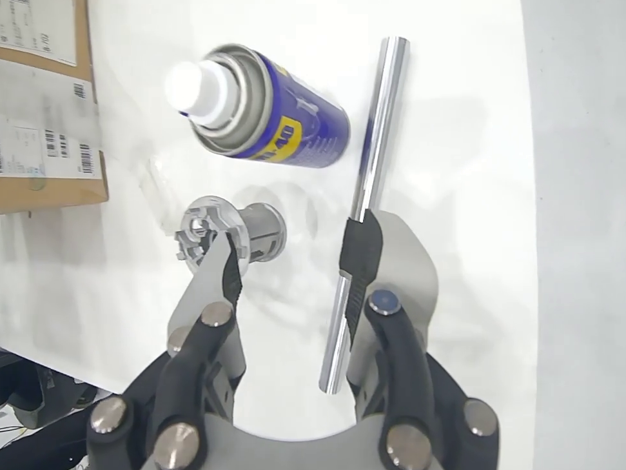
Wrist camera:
The spray can @ x=246, y=108 is roughly 43 mm across.
The estimated depth of the spray can @ x=246, y=108 from the camera is 118 mm.
